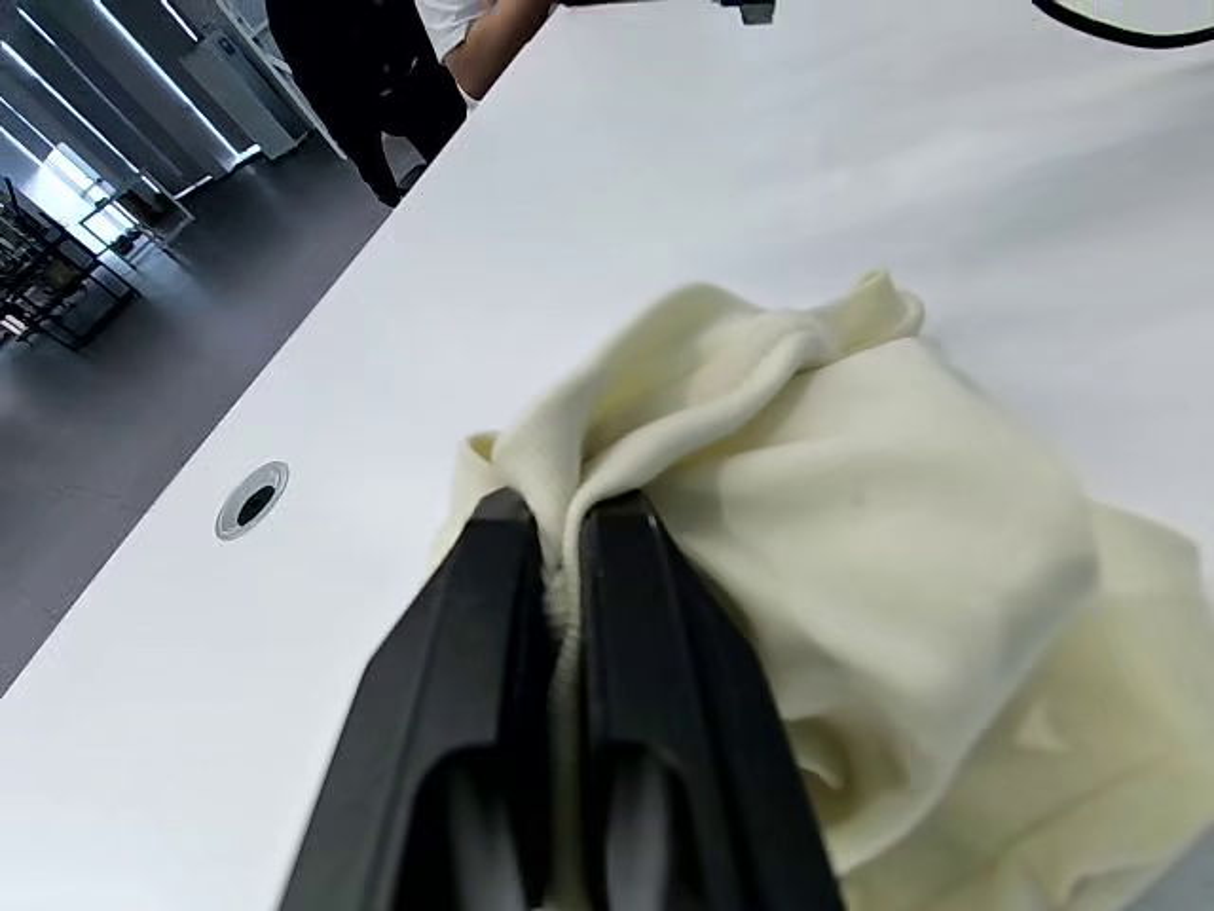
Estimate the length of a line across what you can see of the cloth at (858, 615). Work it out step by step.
Actual size ~ 14.4 cm
Edge pixels: (581, 368), (1153, 878)
Apparent size = sqrt((1153 - 581)**2 + (878 - 368)**2) = 766 px
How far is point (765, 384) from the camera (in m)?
0.100
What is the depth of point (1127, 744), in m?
0.118
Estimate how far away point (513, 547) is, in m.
0.070
